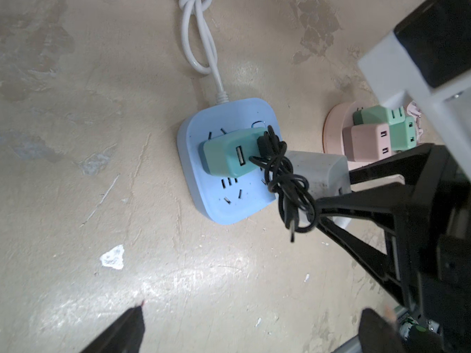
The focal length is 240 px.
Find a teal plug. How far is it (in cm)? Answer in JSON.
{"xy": [226, 151], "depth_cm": 17.2}
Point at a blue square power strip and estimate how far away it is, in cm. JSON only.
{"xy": [229, 199], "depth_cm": 21.1}
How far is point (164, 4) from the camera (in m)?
0.193
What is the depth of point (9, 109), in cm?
14.8
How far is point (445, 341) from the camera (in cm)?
11.4
